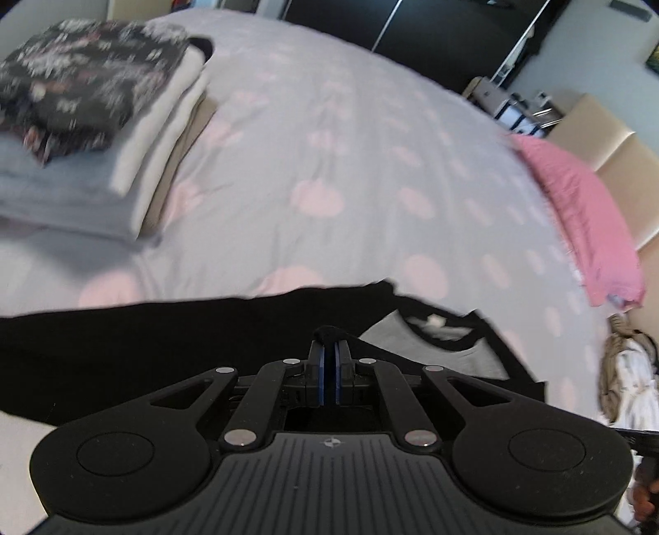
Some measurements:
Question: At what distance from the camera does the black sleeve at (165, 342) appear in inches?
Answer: The black sleeve at (165, 342) sits about 8.2 in away.

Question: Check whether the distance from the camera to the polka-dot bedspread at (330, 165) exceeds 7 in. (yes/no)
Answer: yes

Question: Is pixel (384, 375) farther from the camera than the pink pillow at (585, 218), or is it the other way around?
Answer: That would be the pink pillow at (585, 218).

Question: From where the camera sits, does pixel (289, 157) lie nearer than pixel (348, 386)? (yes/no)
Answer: no

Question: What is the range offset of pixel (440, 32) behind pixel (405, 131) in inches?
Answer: Just about 27.5 in.

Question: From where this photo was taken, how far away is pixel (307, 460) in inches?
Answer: Pixel (307, 460) sits about 2.1 in away.

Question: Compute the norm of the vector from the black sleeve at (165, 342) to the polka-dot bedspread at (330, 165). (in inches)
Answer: Roughly 12.7 in in a straight line.

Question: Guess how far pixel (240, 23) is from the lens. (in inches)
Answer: The depth is 28.4 in.

